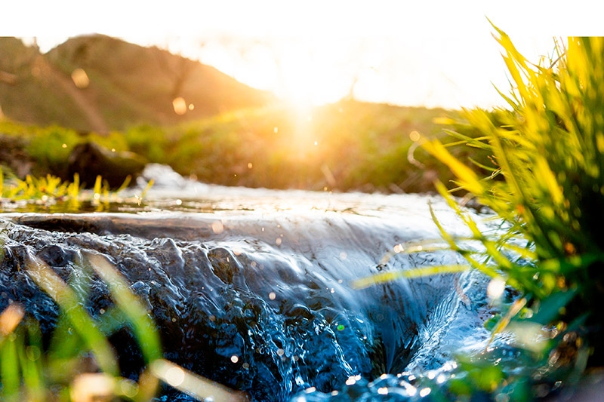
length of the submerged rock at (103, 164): 32.0 centimeters
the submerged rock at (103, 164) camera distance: 270.7 centimeters
